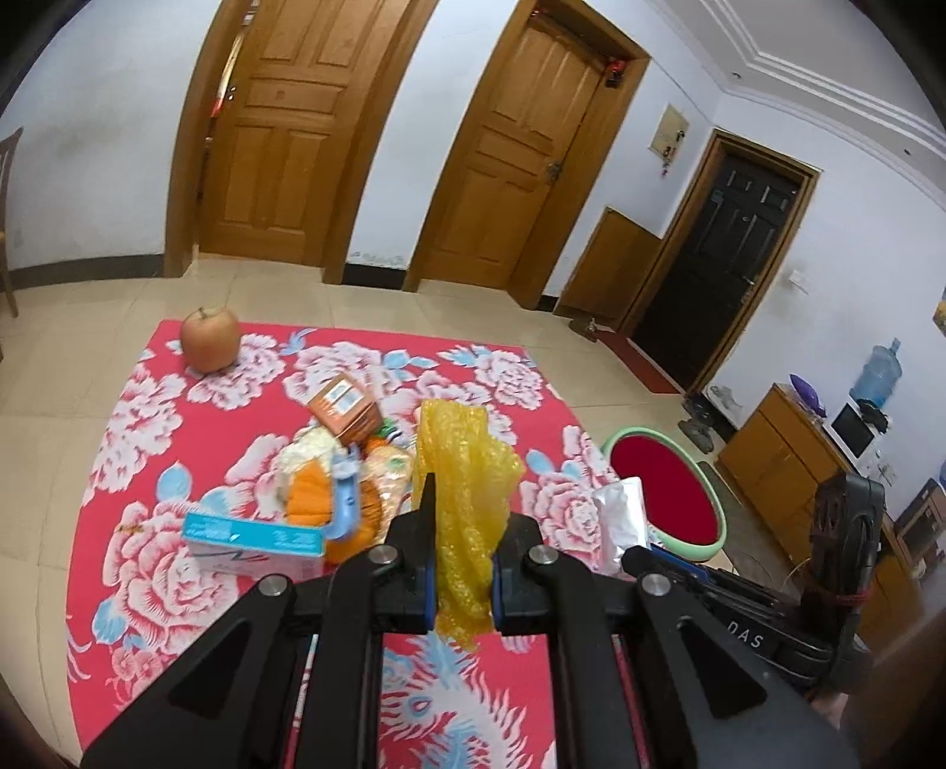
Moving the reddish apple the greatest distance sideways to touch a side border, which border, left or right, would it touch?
right
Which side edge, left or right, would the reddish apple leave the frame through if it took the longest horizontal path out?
right
